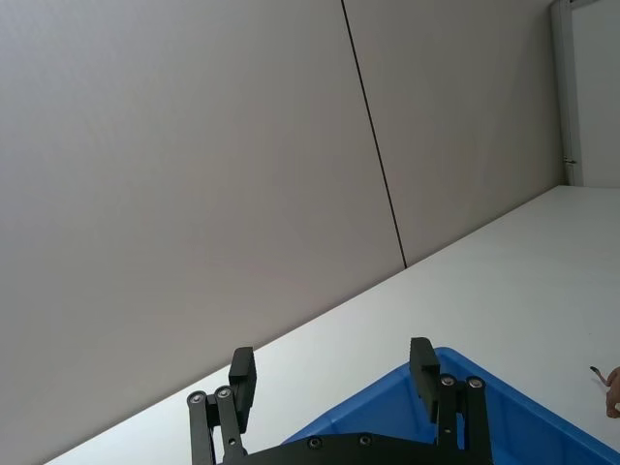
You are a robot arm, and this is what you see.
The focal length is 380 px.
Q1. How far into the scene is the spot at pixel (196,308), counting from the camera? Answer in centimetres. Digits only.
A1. 50.2

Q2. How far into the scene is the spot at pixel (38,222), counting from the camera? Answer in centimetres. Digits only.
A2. 41.1

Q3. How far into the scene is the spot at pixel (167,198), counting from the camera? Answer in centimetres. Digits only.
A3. 46.8

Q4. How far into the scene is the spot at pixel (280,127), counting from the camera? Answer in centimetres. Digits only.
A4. 52.2

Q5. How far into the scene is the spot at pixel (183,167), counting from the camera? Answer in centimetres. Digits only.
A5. 47.2

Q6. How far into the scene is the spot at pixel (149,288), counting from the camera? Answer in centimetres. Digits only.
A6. 47.2

